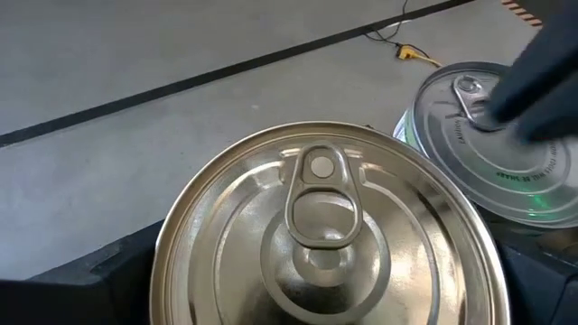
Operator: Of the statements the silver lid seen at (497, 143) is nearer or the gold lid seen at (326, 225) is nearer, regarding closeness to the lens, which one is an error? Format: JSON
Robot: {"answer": "the silver lid is nearer"}
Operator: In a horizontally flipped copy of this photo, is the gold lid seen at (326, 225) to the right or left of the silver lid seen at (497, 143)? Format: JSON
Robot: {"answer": "right"}
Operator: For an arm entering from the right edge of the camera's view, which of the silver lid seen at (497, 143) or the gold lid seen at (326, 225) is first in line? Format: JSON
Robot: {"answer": "the silver lid"}
